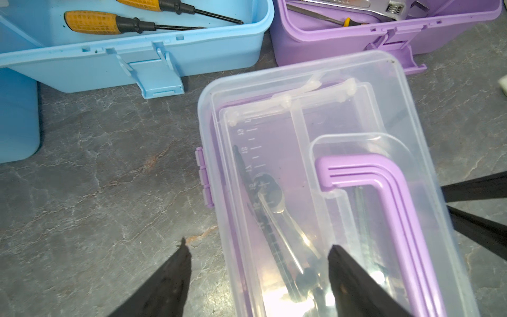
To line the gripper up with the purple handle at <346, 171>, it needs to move 6 cm right.
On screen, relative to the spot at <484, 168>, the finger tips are lower.
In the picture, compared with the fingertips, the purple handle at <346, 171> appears higher.
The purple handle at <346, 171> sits 11 cm from the camera.
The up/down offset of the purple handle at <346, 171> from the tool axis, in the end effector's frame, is 3 cm up.
